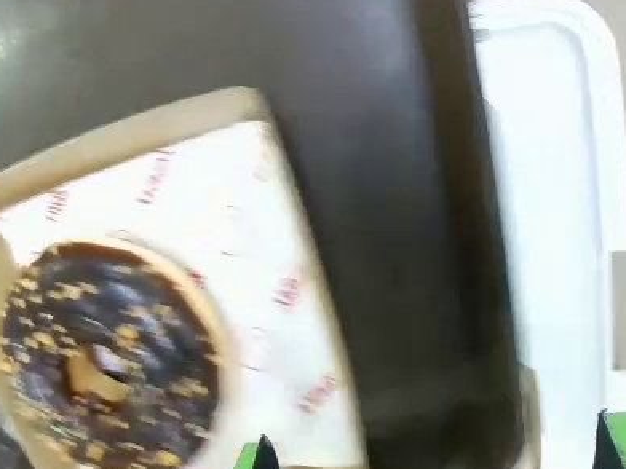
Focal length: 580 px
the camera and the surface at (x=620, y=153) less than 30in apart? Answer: yes
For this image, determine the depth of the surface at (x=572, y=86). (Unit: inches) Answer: 14.0in
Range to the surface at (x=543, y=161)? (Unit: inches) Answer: 14.7in
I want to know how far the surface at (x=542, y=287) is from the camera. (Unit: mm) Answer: 398mm
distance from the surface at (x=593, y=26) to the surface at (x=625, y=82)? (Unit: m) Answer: 0.055m
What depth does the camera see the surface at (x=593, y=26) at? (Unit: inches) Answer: 12.7in
